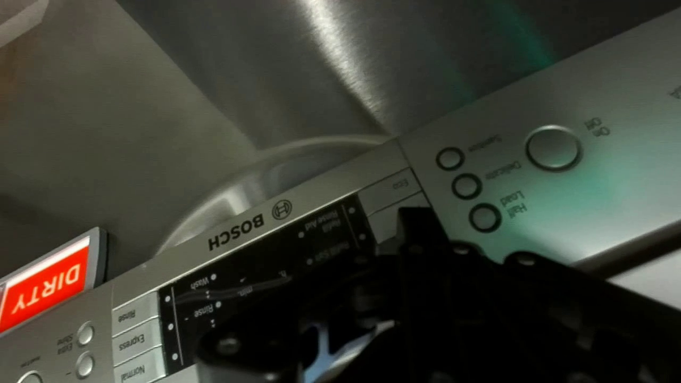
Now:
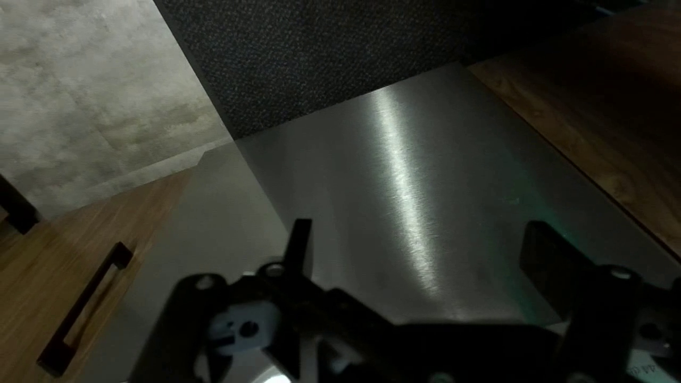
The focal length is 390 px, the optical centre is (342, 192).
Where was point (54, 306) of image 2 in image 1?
out of view
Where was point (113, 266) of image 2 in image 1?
out of view
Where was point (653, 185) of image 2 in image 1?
out of view
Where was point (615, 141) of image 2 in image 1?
out of view
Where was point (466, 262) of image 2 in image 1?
[428, 24]
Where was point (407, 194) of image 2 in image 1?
out of view
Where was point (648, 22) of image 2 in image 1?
out of view
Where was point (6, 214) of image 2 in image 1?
out of view
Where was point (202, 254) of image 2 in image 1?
[70, 111]
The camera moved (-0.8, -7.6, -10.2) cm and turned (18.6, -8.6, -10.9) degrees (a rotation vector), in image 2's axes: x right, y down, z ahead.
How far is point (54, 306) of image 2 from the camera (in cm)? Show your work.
In image 1: out of view, so can't triangulate
Depth by eye ≈ 61.8 cm
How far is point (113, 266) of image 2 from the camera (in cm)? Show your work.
In image 1: out of view, so can't triangulate
Depth by eye ≈ 64.4 cm
